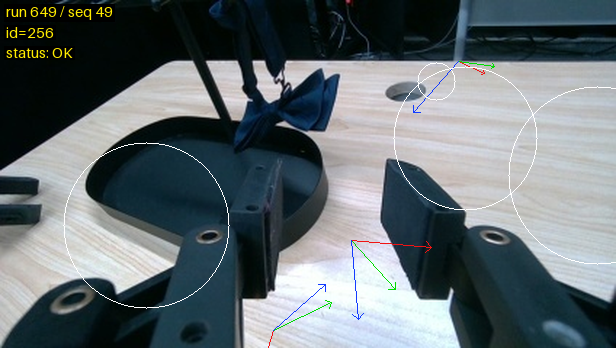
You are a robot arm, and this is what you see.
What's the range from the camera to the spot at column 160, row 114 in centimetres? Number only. 51.3
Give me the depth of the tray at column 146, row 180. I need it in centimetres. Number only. 37.9
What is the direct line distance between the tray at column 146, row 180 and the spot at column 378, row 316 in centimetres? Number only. 30.8
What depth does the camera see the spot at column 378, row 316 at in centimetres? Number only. 20.8
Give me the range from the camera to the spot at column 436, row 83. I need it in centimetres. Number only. 40.0
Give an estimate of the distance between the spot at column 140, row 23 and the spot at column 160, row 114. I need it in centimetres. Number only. 82.4
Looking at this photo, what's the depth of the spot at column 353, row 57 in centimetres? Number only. 190.3
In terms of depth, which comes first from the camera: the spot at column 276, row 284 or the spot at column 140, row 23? spot at column 276, row 284
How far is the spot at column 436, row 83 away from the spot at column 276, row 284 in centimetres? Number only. 31.7
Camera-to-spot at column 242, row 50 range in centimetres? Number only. 24.2
